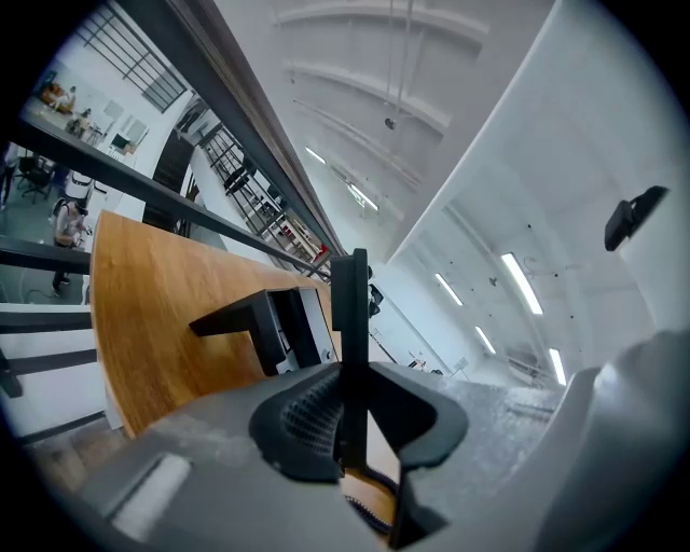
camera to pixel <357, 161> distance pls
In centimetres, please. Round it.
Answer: 378 centimetres
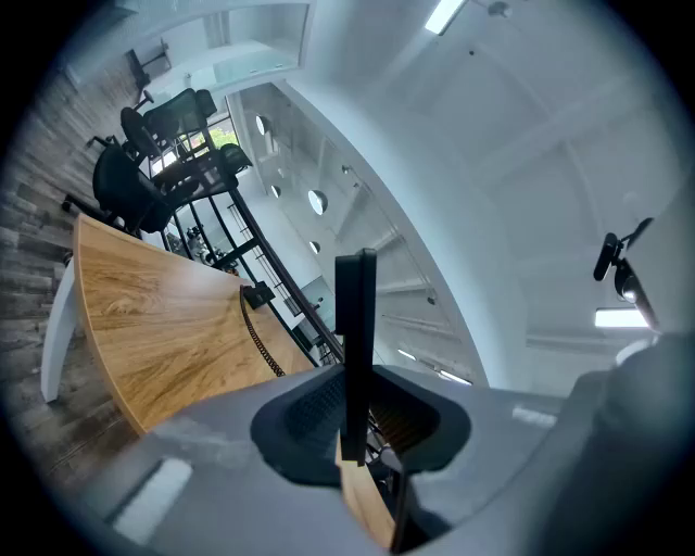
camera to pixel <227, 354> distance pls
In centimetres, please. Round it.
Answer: 33 centimetres
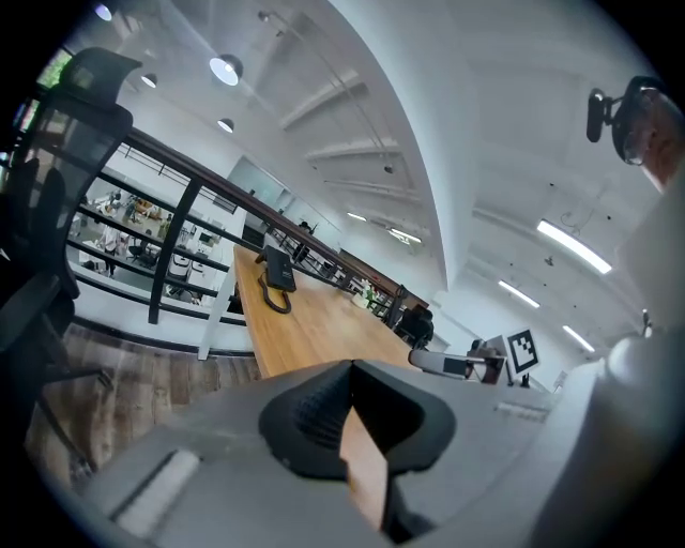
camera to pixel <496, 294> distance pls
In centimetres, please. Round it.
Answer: 367 centimetres
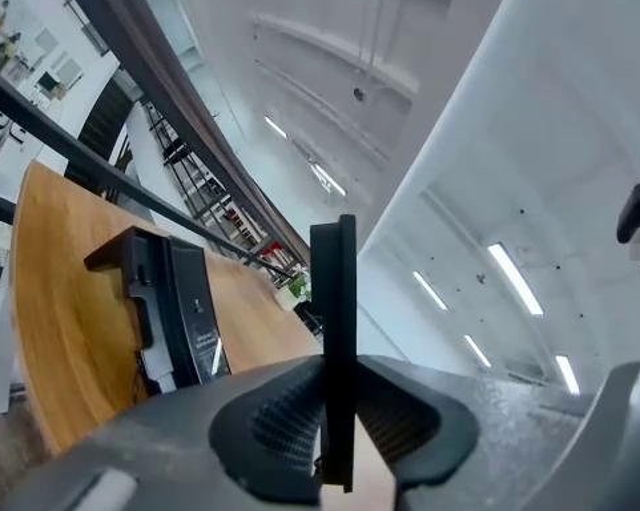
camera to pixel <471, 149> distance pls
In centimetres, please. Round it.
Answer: 203 centimetres
